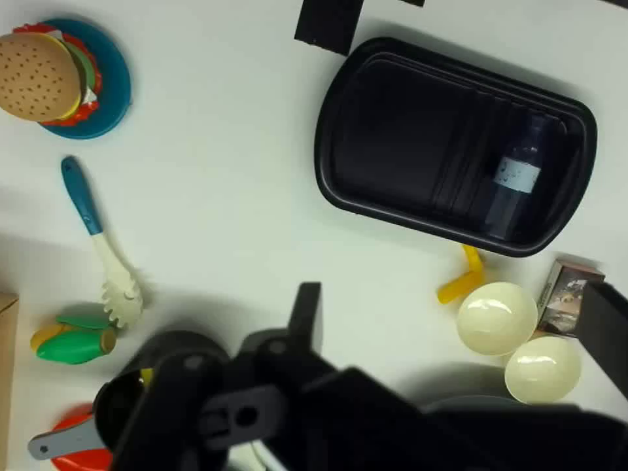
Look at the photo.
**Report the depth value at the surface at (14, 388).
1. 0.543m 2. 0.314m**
1.

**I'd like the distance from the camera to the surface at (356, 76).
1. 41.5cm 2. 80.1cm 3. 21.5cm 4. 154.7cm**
1.

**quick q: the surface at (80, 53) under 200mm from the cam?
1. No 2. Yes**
1.

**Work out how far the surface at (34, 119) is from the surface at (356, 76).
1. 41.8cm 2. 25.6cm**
2.

